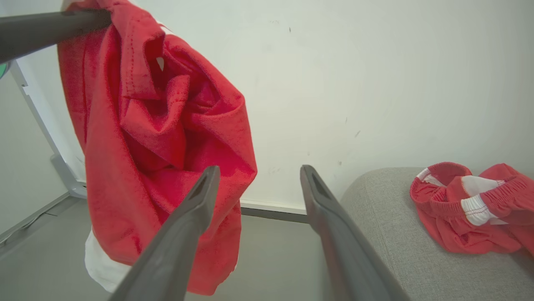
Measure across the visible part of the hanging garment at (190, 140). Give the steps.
True size ≈ 11.7 cm
Opposite edges: (84, 154), (250, 133)
Size in the image = √((250 − 84)² + (154 − 133)²) = 167 px
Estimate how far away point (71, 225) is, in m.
0.74
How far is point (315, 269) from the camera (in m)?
0.58
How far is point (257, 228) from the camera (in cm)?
71.1
